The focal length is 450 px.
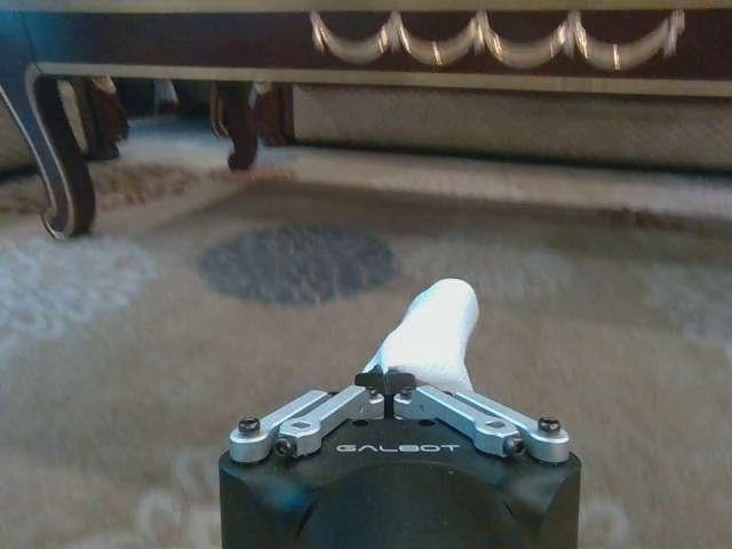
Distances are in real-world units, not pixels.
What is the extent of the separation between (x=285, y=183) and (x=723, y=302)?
1094 mm

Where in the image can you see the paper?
(435, 332)

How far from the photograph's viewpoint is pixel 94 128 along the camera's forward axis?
59.43 inches

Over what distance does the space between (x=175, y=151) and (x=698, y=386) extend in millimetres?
1817

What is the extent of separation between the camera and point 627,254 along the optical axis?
35.28 inches

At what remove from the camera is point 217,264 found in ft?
2.640

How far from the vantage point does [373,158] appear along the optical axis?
1747mm

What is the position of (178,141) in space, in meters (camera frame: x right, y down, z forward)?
(-0.817, -0.616, 2.015)

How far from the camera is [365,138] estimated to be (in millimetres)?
1830

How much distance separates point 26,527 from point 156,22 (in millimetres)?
666

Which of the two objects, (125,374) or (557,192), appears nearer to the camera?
(125,374)

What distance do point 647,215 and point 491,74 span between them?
0.800 m

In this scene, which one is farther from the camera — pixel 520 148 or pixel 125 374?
pixel 520 148

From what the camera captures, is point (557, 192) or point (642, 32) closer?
point (642, 32)

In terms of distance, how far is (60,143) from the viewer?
83.1 centimetres

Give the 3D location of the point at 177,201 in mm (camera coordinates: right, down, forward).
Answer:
(-472, -197, 1159)

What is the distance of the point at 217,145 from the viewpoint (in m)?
1.927

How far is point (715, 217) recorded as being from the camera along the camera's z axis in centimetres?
114.7
